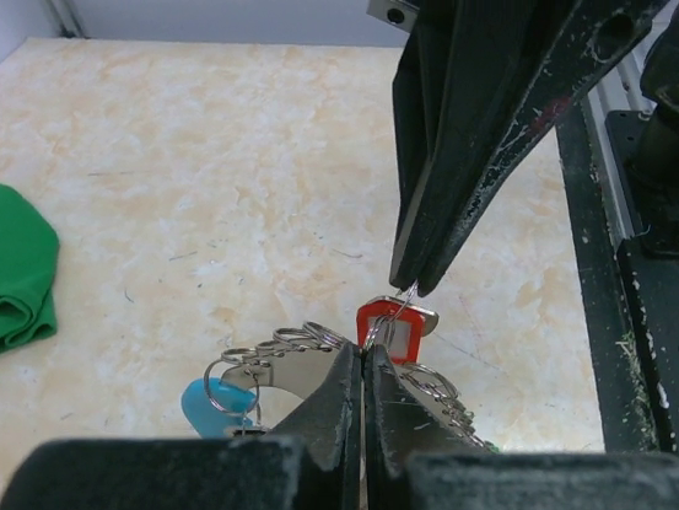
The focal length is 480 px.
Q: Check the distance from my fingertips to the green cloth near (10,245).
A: roughly 0.389 metres
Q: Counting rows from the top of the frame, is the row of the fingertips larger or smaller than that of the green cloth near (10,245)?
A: larger
